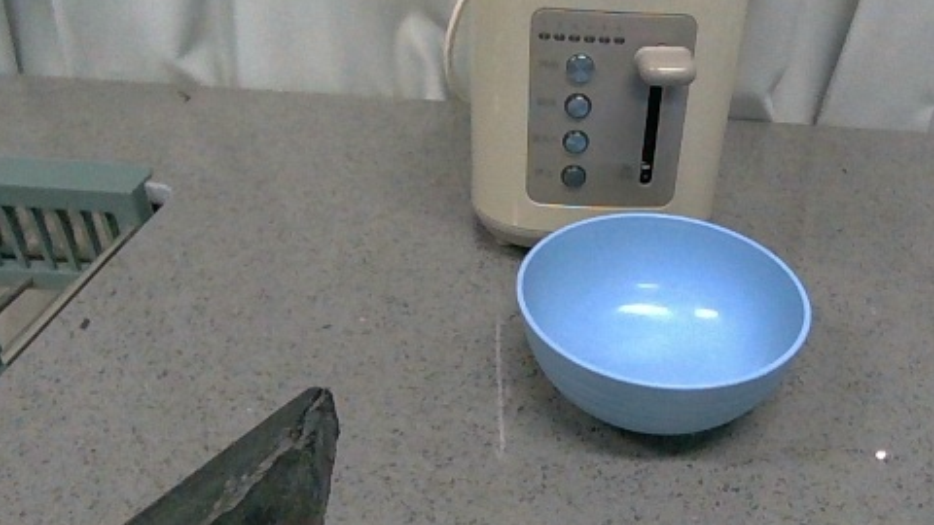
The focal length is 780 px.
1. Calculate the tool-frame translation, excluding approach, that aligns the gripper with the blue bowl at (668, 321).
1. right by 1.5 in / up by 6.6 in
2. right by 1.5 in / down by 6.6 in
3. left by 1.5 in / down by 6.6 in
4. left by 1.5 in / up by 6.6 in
2
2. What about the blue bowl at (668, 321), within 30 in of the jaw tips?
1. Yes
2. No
1
